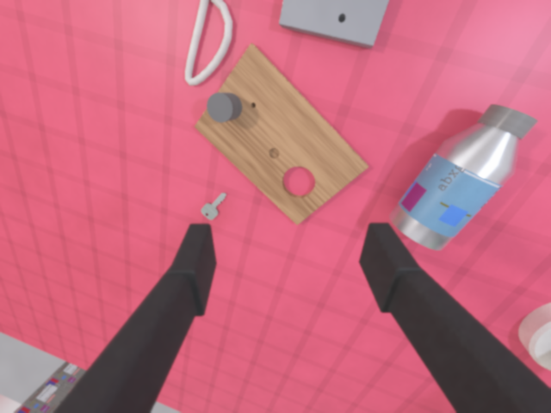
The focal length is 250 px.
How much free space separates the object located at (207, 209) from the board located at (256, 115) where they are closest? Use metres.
0.037

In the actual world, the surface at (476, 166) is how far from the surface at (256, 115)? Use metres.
0.178

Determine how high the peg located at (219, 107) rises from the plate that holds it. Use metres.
0.024

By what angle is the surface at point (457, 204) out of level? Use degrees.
3

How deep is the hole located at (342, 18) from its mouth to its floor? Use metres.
0.009

